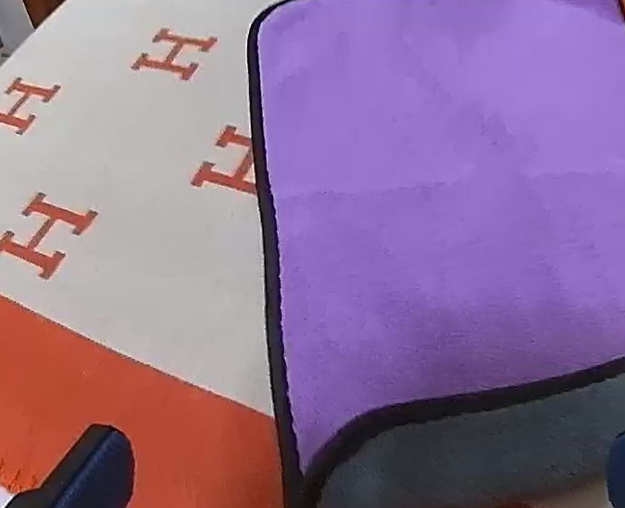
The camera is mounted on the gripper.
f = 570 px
The table @ (x=17, y=402) and the purple towel @ (x=480, y=199): distance, in mm? Just the number. Answer: 247
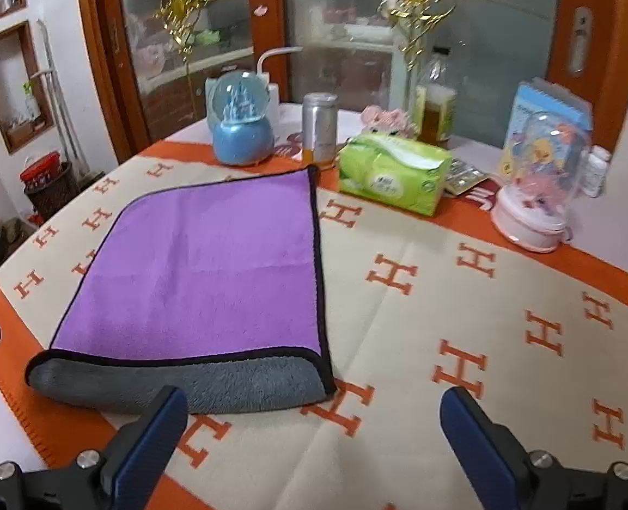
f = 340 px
The spot at (x=442, y=129) and the blue box @ (x=549, y=105): distance, in mm? Just the number. Answer: 207
